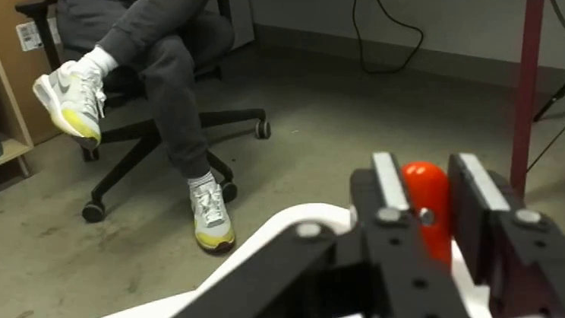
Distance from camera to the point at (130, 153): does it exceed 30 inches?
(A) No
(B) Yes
(B)
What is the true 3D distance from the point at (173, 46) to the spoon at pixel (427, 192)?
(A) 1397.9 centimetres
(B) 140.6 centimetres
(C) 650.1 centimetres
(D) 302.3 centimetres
(B)
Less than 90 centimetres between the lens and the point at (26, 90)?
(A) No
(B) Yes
(A)
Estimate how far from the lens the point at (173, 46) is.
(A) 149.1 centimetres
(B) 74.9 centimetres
(A)
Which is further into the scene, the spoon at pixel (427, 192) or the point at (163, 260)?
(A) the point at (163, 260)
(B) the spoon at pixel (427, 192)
(A)
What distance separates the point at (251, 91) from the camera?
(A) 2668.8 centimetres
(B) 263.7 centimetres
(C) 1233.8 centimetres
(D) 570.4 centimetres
(B)
